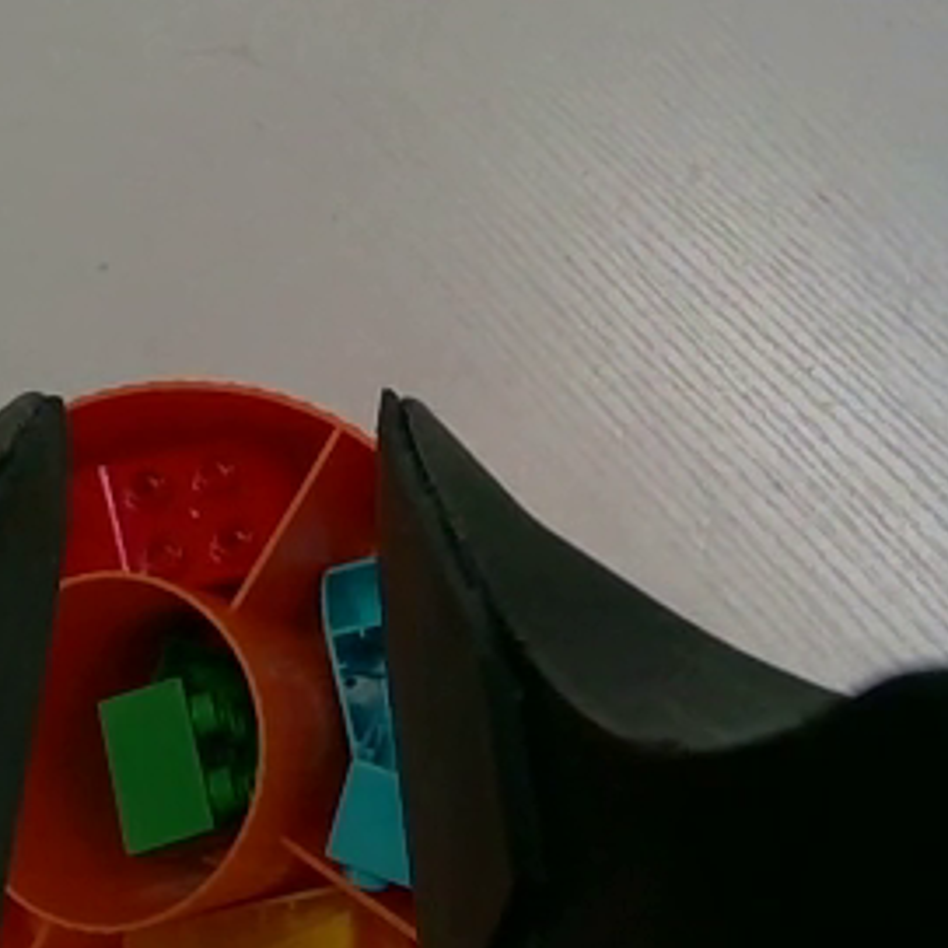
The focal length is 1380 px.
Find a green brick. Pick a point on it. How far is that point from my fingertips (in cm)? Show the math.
Where the fingertips would meet: at (219, 428), depth: about 14.9 cm
Green brick: at (162, 806), depth: about 27.2 cm
Forward = object depth - fingertip depth = 27.2 - 14.9 = 12.3 cm
Right of the fingertips: about -1.7 cm
Down from the fingertips: about 8.9 cm
Straight-line distance = sqrt(forward^2 + right^2 + down^2) = sqrt(12.3^2 + (-1.7)^2 + 8.9^2) = 15.3 cm
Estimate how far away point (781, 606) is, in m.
0.330
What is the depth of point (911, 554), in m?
0.325
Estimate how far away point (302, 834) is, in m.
0.254
